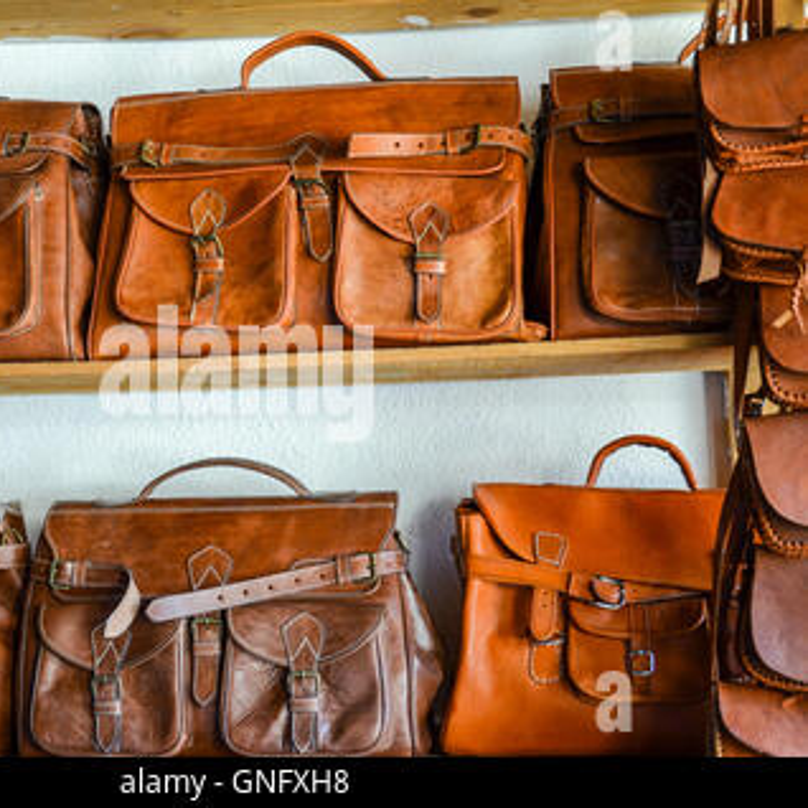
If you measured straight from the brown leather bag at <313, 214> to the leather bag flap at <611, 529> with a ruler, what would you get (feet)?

I'd say 1.3 feet.

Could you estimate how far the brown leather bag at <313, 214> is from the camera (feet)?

Around 4.8 feet.

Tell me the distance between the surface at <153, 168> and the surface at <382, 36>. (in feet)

I'd say 1.1 feet.

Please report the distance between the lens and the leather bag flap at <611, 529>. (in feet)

Looks like 4.7 feet.

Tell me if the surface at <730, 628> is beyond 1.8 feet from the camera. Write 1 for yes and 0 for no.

1

